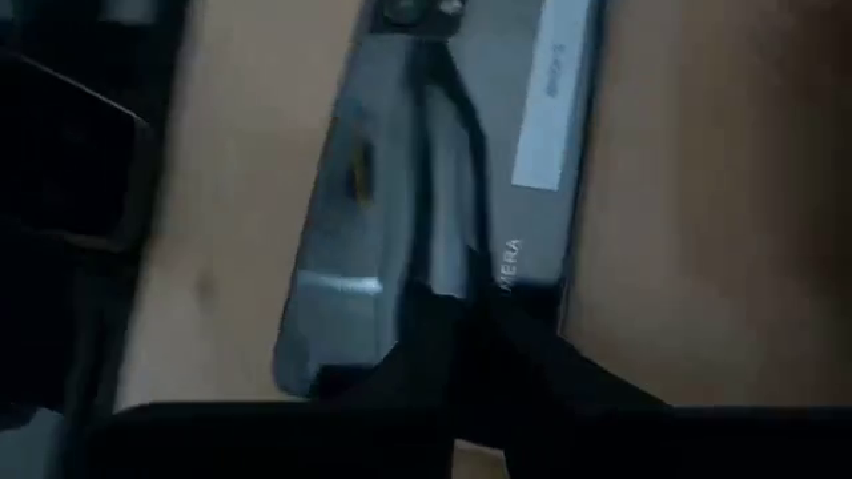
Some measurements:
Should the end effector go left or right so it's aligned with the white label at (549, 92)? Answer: The answer is right.
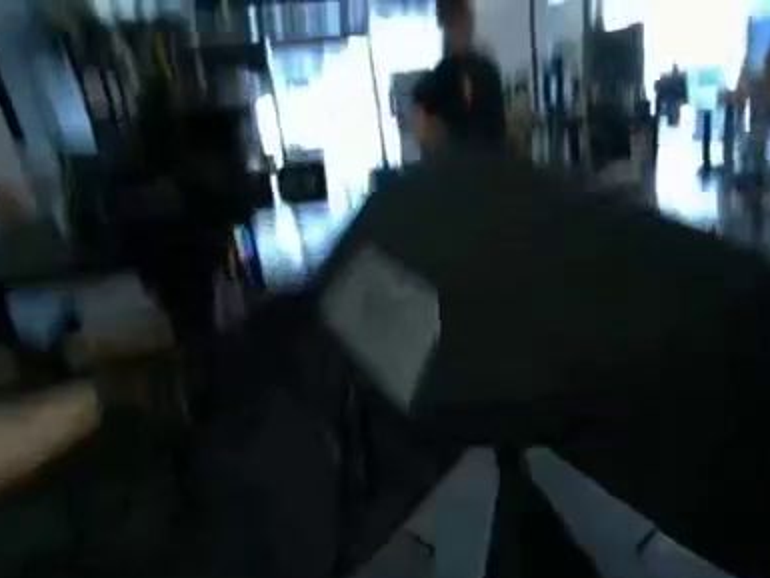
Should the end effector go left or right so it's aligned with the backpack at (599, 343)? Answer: The answer is right.
